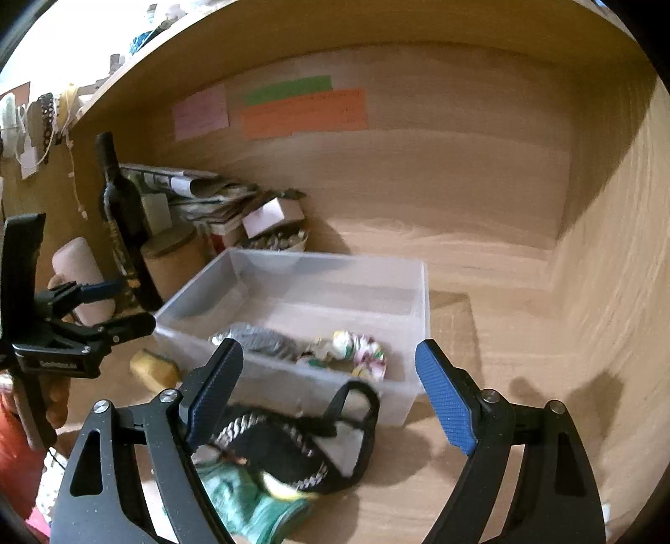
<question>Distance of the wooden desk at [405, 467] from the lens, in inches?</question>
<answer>6.2in</answer>
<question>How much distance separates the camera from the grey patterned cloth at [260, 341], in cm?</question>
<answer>23.7cm</answer>
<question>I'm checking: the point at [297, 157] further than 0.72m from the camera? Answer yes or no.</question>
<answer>No</answer>
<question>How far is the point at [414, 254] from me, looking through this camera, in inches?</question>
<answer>15.6in</answer>
